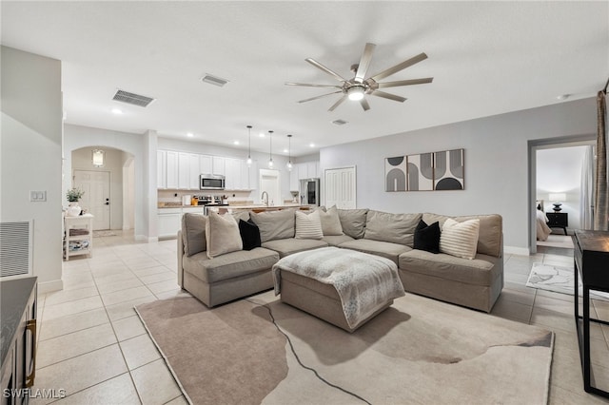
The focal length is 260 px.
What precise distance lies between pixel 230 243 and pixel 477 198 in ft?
16.5

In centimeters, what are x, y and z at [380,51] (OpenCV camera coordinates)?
(83, -166, 281)

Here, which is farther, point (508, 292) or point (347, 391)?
point (508, 292)

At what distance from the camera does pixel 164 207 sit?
6.65m

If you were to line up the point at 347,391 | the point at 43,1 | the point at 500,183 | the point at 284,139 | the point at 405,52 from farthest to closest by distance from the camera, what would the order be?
the point at 284,139 > the point at 500,183 > the point at 405,52 > the point at 43,1 > the point at 347,391

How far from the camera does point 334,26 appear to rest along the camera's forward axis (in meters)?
2.40

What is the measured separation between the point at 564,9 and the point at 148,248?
7.07 m

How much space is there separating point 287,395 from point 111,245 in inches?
245

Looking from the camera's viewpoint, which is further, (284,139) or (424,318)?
(284,139)

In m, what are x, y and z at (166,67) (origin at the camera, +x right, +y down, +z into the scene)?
(-1.71, -1.66, 3.16)

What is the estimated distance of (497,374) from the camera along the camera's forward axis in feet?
5.27

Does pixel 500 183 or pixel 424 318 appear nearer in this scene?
pixel 424 318

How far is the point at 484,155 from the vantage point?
516 centimetres

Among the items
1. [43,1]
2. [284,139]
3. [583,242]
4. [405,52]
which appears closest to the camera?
[583,242]

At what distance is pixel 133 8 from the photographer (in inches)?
85.6

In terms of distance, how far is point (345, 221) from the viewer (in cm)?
425

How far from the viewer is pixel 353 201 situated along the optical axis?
7.52 meters

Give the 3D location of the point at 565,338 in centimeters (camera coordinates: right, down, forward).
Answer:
(204, 107, 200)

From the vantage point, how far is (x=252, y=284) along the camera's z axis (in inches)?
111

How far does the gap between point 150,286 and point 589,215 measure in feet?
31.7

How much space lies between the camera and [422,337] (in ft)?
6.61

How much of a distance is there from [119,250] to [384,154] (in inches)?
259

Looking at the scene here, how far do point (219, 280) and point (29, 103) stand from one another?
117 inches
